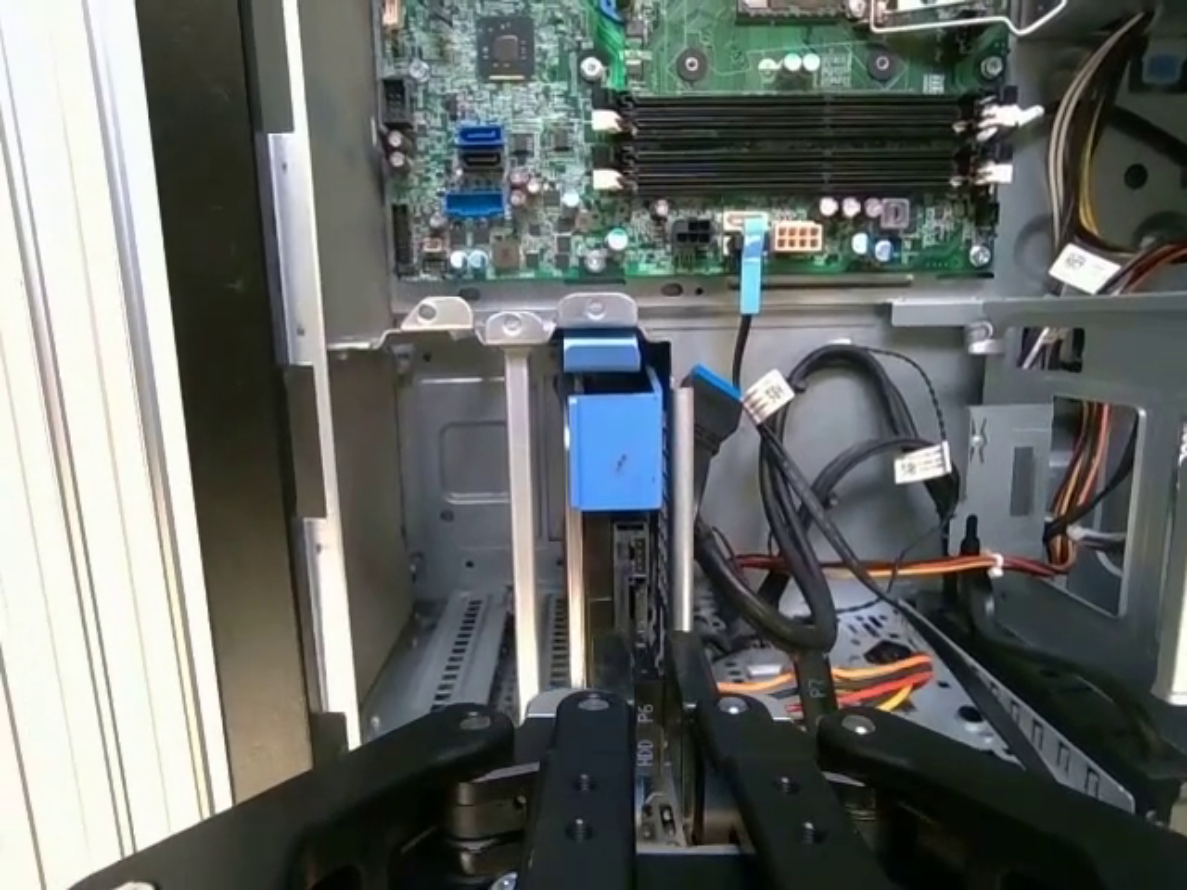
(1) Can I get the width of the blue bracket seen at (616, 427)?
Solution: 2.1 cm.
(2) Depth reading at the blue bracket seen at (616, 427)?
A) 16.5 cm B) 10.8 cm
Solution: A
